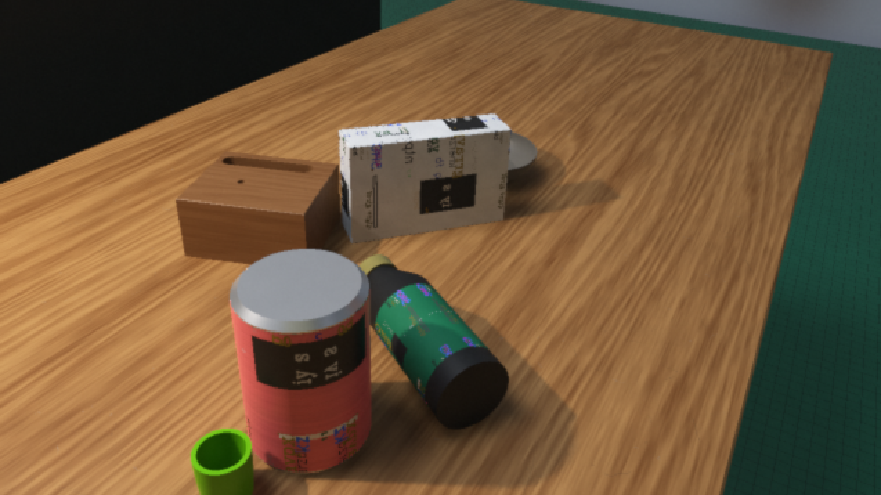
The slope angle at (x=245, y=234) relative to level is 90 degrees.
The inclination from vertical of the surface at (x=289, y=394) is 0 degrees.
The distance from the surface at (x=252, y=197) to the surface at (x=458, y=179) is 7 inches.
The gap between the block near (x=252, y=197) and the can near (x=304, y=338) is 5 inches.
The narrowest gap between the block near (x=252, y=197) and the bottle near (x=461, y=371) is 2 inches.
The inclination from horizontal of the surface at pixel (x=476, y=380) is 90 degrees.
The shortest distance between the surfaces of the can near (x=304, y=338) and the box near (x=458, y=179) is 7 inches.
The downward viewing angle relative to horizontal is 33 degrees.
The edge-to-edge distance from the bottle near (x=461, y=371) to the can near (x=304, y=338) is 1 inch.
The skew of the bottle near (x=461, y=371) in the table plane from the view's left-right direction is 61 degrees.
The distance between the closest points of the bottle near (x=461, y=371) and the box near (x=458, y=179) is 3 inches.
